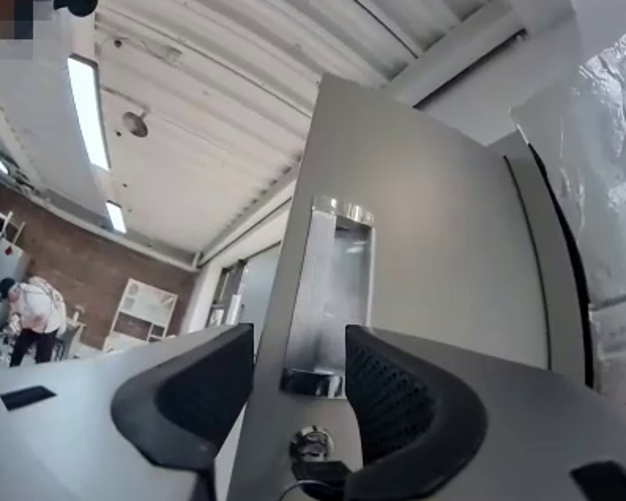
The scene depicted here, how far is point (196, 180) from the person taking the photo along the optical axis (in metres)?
2.308

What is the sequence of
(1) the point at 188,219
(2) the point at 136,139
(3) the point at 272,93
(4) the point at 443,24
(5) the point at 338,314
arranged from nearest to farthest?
(5) the point at 338,314 < (4) the point at 443,24 < (3) the point at 272,93 < (2) the point at 136,139 < (1) the point at 188,219

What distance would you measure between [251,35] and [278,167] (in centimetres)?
111.3

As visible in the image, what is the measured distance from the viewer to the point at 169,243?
446.2 cm

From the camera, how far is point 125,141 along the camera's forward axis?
1795mm

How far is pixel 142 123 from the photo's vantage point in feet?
3.662

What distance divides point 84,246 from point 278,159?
4.549m

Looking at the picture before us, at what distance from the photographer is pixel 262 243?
2.903 m

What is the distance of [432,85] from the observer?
36.31 inches

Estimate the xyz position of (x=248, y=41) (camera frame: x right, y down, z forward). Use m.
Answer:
(-0.353, -1.119, 0.961)

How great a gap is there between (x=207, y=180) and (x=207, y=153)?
0.445 metres

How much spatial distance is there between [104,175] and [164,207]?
916mm

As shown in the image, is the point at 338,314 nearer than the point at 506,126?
Yes

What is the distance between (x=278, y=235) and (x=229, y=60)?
1802mm

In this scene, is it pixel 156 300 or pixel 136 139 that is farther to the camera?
pixel 156 300

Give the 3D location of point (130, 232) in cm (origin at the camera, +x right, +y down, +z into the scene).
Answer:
(-357.5, -23.5, 397.9)

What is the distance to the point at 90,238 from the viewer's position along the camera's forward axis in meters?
3.645

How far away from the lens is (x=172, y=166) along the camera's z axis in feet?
6.953

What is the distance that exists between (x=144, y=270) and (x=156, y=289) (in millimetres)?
449

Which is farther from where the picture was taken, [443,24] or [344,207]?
[443,24]

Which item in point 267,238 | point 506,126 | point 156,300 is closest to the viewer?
point 506,126

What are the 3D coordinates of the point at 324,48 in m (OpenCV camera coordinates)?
(0.067, -1.054, 0.974)

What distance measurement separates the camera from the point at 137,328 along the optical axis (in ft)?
12.801
